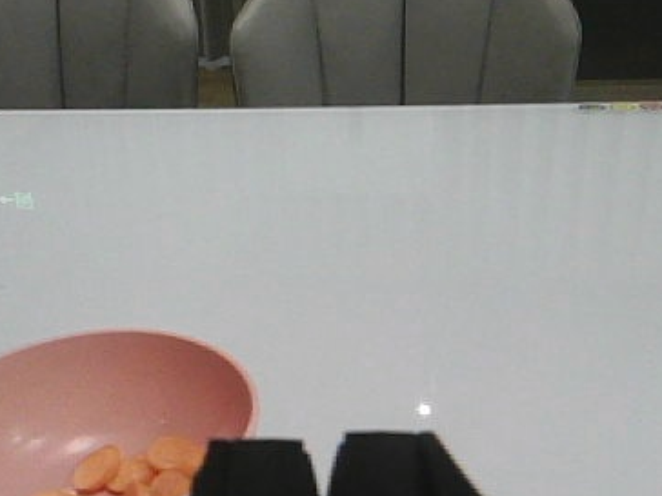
Question: Pick the farther one: the point at <57, 20> or the point at <122, 431>.
a) the point at <122, 431>
b) the point at <57, 20>
Answer: b

Question: Depth to the point at <470, 317>, please.
a) 0.072m
b) 0.515m
c) 0.268m
d) 0.139m
Answer: b

Question: How far off is the point at <131, 186> from whoever took this picture?
a) 0.717m
b) 1.547m
Answer: a

Question: Given the point at <250, 406> and the point at <104, 429>, return the one closer to the camera.
a) the point at <250, 406>
b) the point at <104, 429>
Answer: a

Question: Let me know the depth of the point at <62, 251>.
a) 1.053m
b) 0.606m
Answer: b

